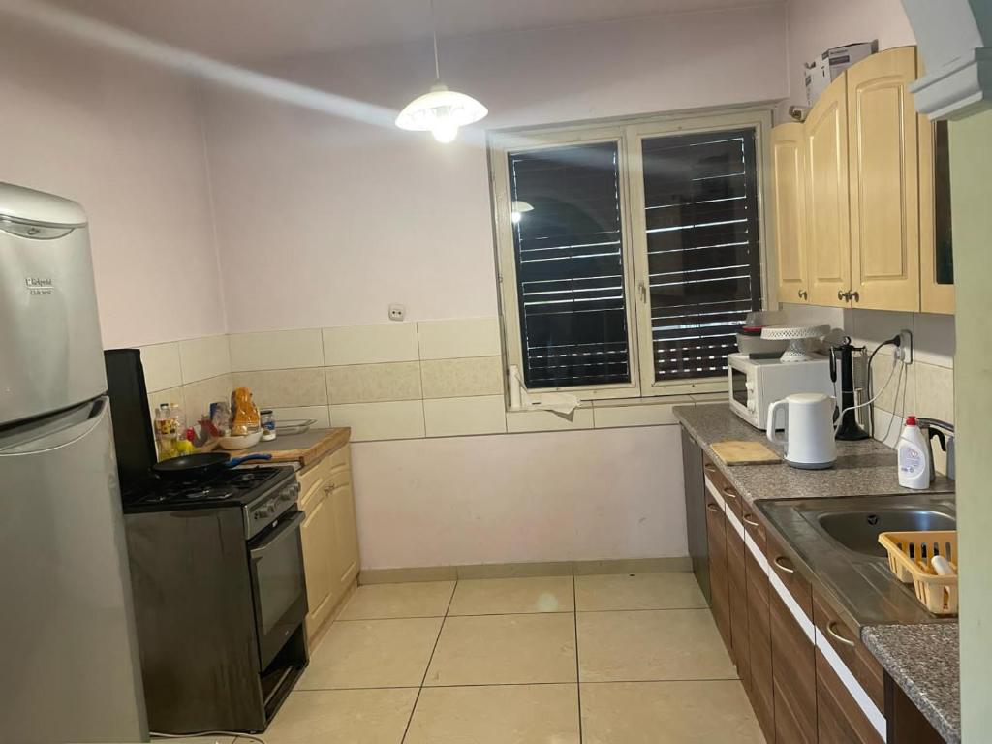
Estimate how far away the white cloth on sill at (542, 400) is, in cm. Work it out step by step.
Edge pixels: (507, 368), (580, 406)
Actual size: about 43.5 cm
Size in the image = sqrt((580 - 507)^2 + (406 - 368)^2) = 82 px
Focal length: about 720 px
Distance from the camera = focal length * actual size / size in the image = 720 * 43.5 / 82 = 382.0 cm
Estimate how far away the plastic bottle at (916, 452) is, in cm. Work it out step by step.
Edge pixels: (912, 415), (914, 490)
Actual size: about 21.8 cm
Size in the image = sqrt((914 - 912)^2 + (490 - 415)^2) = 75 px
Distance from the camera = focal length * actual size / size in the image = 720 * 21.8 / 75 = 209.3 cm
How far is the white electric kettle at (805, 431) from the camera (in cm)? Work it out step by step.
Edge pixels: (801, 393), (801, 468)
Actual size: about 24.7 cm
Size in the image = 468 - 393 = 75 px
Distance from the camera = focal length * actual size / size in the image = 720 * 24.7 / 75 = 237.1 cm
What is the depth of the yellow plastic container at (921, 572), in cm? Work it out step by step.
Edge pixels: (935, 530), (935, 616)
Actual size: about 17.6 cm
Size in the image = 616 - 530 = 86 px
Distance from the camera = focal length * actual size / size in the image = 720 * 17.6 / 86 = 147.3 cm
